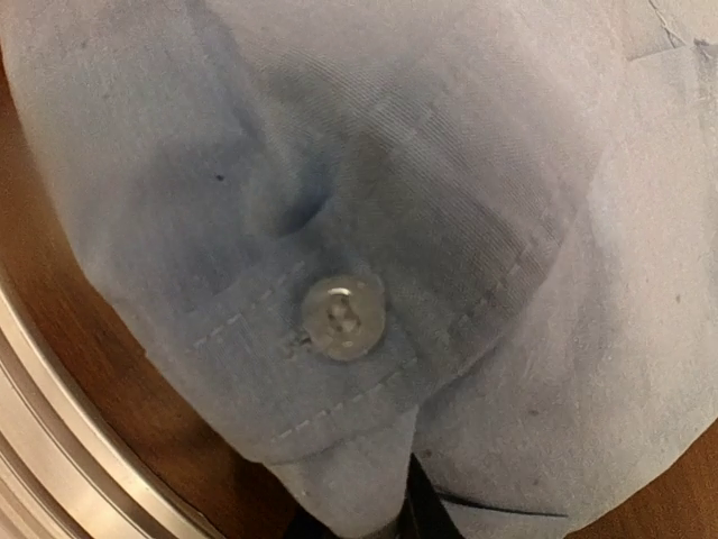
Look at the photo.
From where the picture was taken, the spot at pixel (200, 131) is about 7.6 cm away.
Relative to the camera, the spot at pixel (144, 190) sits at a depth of 7.5 cm.
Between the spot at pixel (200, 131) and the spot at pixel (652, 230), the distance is 12.7 cm.
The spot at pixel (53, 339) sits 8.2 cm from the camera.
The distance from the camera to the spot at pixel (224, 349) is 7.4 cm.
